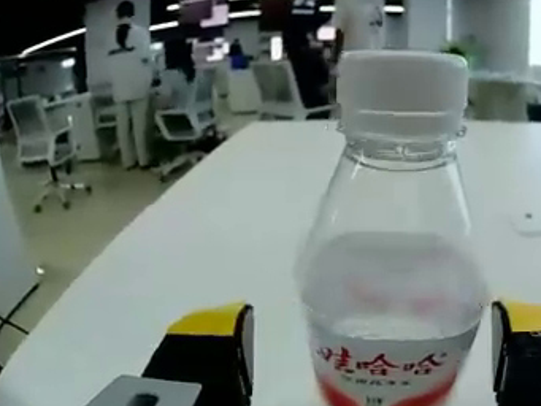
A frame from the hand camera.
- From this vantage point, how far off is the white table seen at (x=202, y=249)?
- Around 0.34 m.
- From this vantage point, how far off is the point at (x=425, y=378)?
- Around 0.08 m.
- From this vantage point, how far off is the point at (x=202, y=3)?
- Around 2.84 m.
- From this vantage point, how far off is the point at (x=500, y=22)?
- Around 3.69 m.
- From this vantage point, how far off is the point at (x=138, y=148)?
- Around 3.05 m.
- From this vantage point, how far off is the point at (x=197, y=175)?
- Around 0.55 m.
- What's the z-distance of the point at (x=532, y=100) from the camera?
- Somewhere near 2.08 m.
